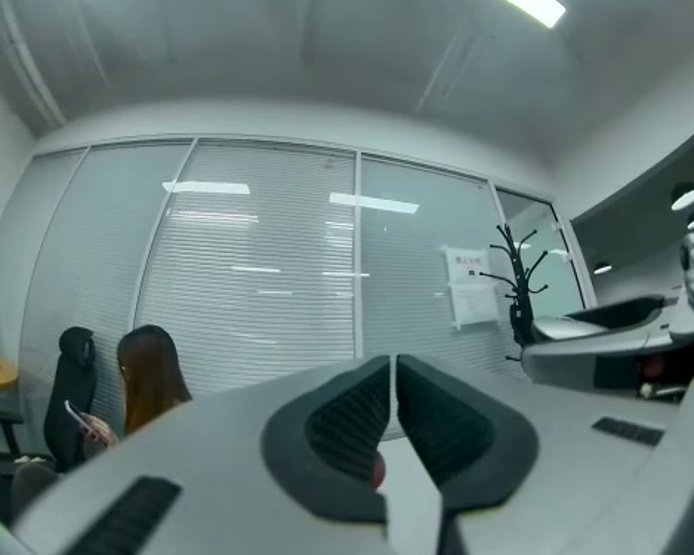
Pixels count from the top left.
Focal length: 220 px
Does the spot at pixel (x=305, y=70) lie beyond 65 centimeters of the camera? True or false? True.
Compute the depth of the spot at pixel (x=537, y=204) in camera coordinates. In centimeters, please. Approximately 153.4 centimeters.
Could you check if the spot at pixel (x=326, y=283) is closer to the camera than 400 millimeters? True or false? False.
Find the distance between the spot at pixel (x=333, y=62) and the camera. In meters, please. Approximately 1.442 meters.
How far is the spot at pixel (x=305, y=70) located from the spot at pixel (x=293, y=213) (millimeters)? Approximately 1460 millimeters.
